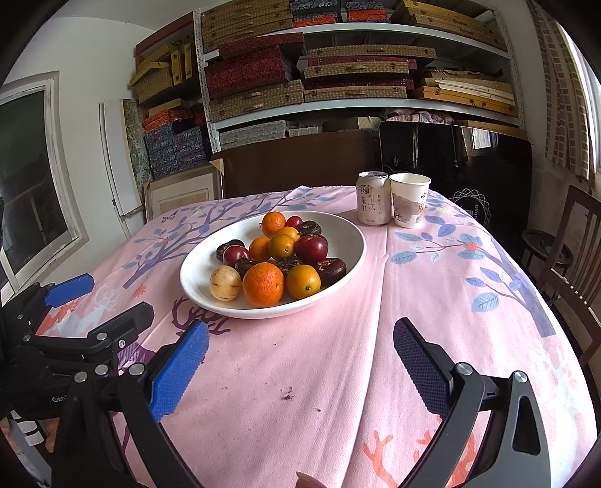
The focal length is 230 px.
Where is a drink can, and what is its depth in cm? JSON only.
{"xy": [373, 203], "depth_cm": 38.1}
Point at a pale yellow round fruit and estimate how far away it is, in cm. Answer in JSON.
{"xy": [224, 283], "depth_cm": 24.7}
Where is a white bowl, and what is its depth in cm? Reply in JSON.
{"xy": [349, 240], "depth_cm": 33.0}
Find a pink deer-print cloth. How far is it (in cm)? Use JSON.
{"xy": [432, 300], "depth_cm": 22.0}
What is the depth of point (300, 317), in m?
0.243
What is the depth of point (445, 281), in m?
0.239
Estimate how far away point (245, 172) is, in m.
1.215
